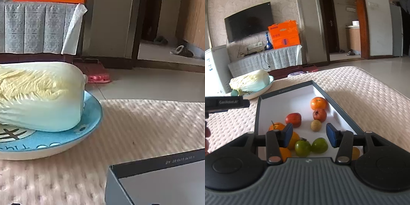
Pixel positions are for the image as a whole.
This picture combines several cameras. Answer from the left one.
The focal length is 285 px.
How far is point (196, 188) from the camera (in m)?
0.289
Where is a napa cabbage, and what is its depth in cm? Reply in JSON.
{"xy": [10, 95], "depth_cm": 31.4}
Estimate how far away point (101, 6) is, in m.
1.881
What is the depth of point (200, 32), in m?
2.871
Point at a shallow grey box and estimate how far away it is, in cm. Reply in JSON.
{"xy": [163, 167], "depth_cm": 27.4}
